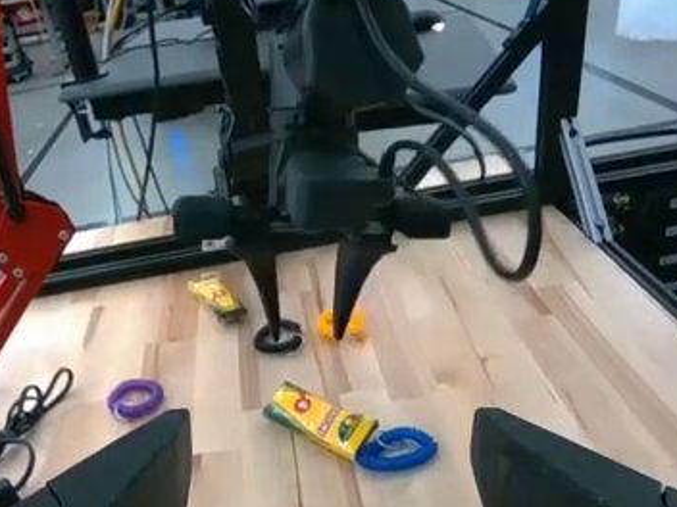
(1) fingertips—the yellow crayon pack located at 335,425 distance? Measure in cm. Round it. Write numbers in words.
Solution: Thirty-nine centimetres
